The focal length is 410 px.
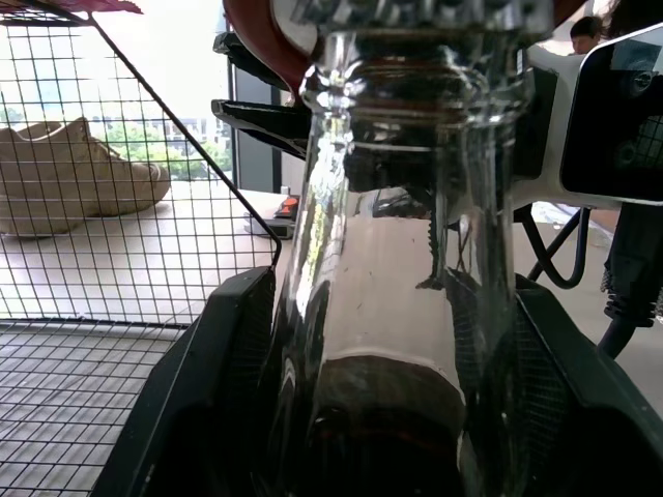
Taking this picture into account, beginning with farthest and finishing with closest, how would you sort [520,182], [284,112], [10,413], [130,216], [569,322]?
[130,216] → [10,413] → [520,182] → [284,112] → [569,322]

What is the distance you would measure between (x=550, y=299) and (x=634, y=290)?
47 mm

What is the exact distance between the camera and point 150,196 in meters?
0.58

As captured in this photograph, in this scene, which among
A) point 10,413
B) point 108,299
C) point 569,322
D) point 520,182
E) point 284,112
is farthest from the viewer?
point 108,299

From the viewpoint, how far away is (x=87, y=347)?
0.878 feet

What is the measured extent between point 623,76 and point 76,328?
0.34 metres

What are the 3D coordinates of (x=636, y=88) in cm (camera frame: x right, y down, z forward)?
(8.1, -4.4, 10.8)

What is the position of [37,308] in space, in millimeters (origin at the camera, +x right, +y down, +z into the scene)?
(-233, 46, 314)

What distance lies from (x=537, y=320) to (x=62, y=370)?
27.6cm

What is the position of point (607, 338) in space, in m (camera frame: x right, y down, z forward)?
(0.079, 0.026, 0.117)

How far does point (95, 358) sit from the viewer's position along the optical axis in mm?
258

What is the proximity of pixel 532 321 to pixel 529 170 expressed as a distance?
0.09 m

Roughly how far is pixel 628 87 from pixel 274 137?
0.10 meters

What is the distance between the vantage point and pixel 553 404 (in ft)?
0.20

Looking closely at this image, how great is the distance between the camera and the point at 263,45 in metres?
0.07

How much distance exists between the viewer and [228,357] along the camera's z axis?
6.4cm

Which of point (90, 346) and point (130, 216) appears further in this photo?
point (130, 216)

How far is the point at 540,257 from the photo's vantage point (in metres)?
0.19

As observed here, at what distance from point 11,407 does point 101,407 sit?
48 millimetres

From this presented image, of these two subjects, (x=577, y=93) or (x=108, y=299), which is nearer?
(x=577, y=93)

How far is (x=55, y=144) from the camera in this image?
452 mm

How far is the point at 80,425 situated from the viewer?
204 millimetres

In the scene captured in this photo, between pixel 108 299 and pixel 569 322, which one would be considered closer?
pixel 569 322
